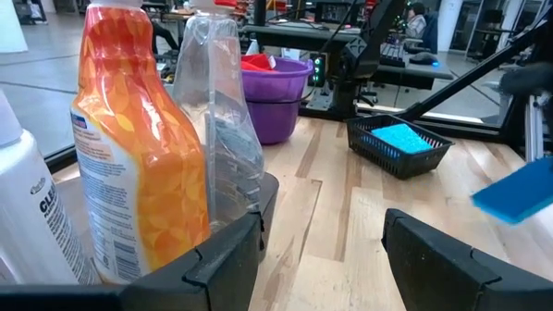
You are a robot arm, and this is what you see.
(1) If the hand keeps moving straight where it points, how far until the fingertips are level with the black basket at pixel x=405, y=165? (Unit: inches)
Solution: Approximately 13.2 in.
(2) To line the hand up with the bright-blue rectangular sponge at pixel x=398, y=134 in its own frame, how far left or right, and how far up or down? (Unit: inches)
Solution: The gripper should go 6.3 in to the right and 2.5 in down.
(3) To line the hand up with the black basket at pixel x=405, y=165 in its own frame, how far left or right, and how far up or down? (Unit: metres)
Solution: Aligning the claw with the black basket at pixel x=405, y=165 in the end effector's frame takes 0.151 m to the right and 0.093 m down.
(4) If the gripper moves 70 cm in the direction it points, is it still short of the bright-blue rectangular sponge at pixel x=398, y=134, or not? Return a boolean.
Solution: false
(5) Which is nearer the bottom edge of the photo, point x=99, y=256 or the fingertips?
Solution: Point x=99, y=256 is closer to the bottom edge than the fingertips.
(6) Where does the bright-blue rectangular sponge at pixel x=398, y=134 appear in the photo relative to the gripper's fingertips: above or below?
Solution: The bright-blue rectangular sponge at pixel x=398, y=134 appears above the gripper's fingertips in the photo.
